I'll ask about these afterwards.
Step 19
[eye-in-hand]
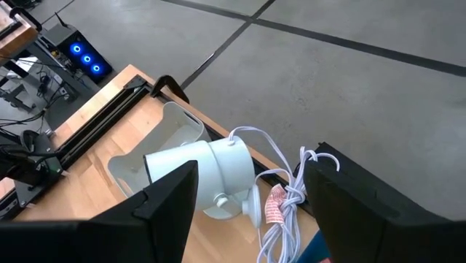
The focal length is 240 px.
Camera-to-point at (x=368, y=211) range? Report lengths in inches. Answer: 2.5 inches
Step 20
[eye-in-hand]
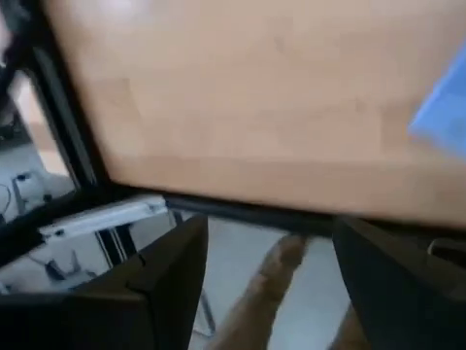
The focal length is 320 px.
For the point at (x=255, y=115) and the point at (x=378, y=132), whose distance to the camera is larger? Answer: the point at (x=255, y=115)
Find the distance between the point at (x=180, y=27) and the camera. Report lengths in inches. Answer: 11.1 inches
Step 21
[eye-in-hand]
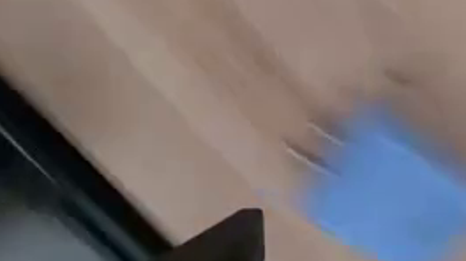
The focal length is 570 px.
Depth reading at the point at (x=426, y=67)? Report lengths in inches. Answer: 7.9 inches
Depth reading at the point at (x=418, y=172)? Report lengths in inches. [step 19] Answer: 44.6 inches
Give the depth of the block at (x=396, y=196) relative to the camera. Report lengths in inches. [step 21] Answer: 8.0 inches
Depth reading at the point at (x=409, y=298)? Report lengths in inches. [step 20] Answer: 2.5 inches
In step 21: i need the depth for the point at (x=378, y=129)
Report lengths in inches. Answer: 8.4 inches
